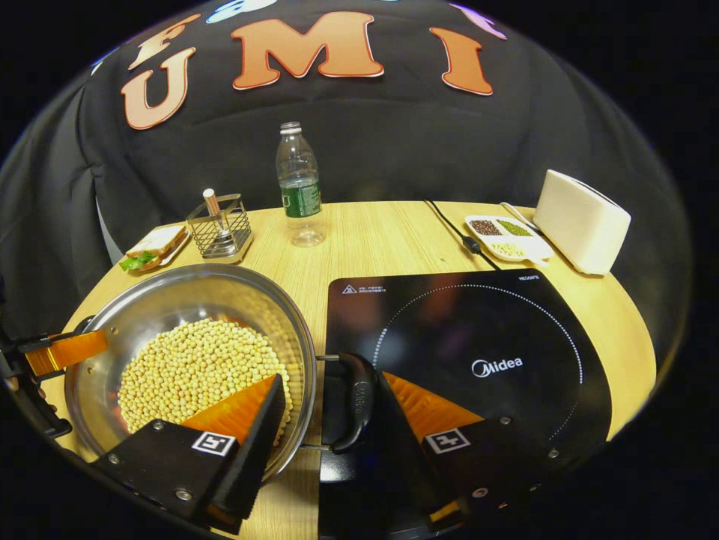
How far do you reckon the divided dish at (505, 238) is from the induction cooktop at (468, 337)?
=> 12.6in
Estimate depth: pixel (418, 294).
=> 9.0in
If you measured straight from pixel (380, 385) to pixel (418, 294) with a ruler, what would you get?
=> 4.7in
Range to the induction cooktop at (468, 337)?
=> 7.2in
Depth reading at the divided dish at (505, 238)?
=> 15.8in
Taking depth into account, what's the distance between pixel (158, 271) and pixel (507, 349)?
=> 22.7in
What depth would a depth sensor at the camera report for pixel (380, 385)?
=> 5.0in
